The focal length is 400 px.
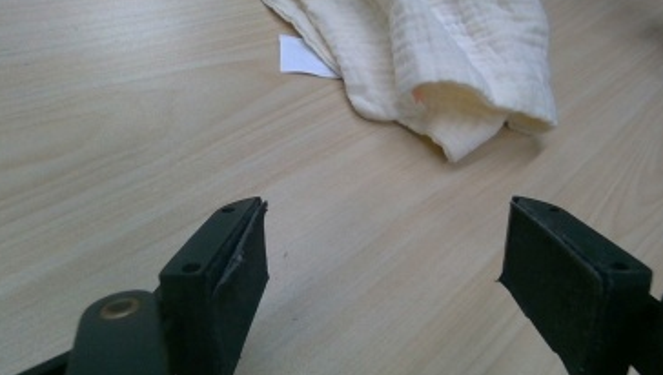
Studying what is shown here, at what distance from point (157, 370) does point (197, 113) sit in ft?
0.468

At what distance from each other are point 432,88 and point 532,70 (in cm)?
5.5

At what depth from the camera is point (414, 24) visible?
18.9cm

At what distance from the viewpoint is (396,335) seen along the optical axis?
0.468 feet

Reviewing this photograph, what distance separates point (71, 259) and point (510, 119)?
0.207 meters

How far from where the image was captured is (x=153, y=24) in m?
0.202

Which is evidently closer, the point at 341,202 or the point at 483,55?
the point at 341,202

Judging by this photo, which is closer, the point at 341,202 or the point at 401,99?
the point at 341,202

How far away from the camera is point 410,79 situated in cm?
17.9

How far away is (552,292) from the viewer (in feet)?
0.253

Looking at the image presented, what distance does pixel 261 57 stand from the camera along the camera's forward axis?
20.9 cm

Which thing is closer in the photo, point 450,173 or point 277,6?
point 450,173

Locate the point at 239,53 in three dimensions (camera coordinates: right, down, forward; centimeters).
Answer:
(-4.7, -6.9, 20.6)

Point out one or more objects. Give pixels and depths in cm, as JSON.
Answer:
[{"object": "small white label", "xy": [303, 57], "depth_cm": 21.8}]

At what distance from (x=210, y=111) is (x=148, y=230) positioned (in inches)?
2.47

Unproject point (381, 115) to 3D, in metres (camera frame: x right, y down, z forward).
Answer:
(0.026, -0.037, 0.201)

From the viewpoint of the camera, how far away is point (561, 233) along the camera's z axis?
3.02 inches

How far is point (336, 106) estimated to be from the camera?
0.202 metres
